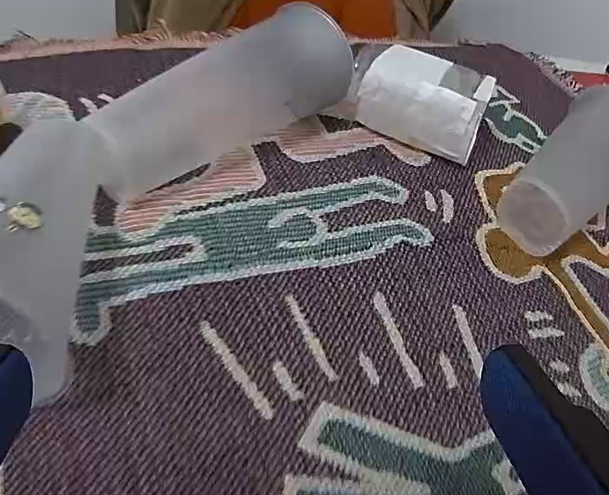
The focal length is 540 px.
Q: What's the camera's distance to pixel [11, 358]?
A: 100 millimetres
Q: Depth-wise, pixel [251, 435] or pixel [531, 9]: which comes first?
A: Pixel [251, 435]
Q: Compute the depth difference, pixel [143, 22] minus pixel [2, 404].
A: 877 millimetres
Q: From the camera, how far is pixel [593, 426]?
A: 85 millimetres
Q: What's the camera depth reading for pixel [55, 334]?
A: 196 millimetres
